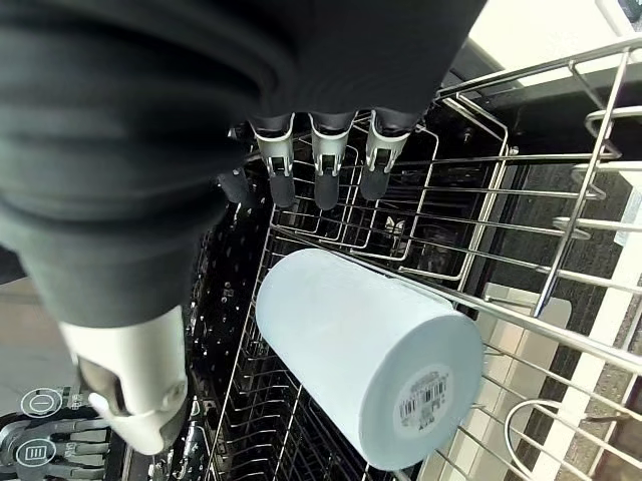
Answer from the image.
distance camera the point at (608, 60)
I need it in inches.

5.7 in

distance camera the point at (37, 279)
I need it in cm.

6.0 cm

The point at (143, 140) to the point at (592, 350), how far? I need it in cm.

11.4 cm

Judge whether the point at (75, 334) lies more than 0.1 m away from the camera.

No

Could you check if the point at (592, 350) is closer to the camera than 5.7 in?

Yes

